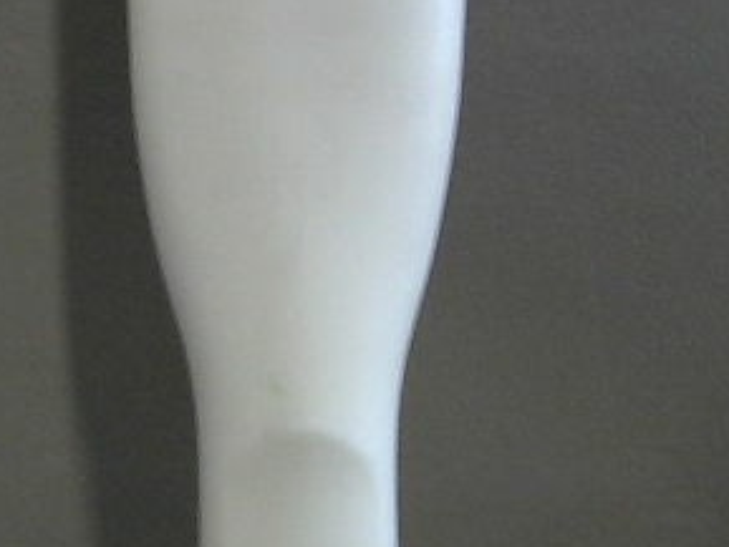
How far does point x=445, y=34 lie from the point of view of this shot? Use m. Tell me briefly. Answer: Approximately 0.127 meters.
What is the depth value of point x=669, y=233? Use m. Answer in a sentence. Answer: Point x=669, y=233 sits about 0.231 meters away.
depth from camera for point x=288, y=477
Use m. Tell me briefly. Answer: Approximately 0.124 meters.
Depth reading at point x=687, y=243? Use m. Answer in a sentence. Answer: It's roughly 0.232 meters from the lens.
